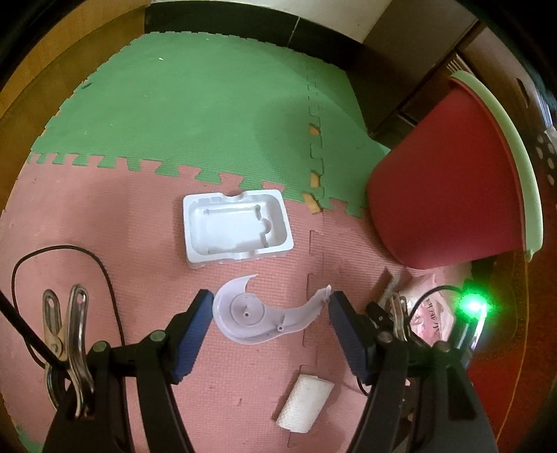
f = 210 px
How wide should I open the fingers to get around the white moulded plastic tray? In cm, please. A grasp on the white moulded plastic tray requires a jaw opening of about 7.6 cm.
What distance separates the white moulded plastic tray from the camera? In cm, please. From the lens, the white moulded plastic tray is about 24.8 cm away.
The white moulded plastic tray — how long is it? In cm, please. The maximum extent of the white moulded plastic tray is roughly 11.7 cm.
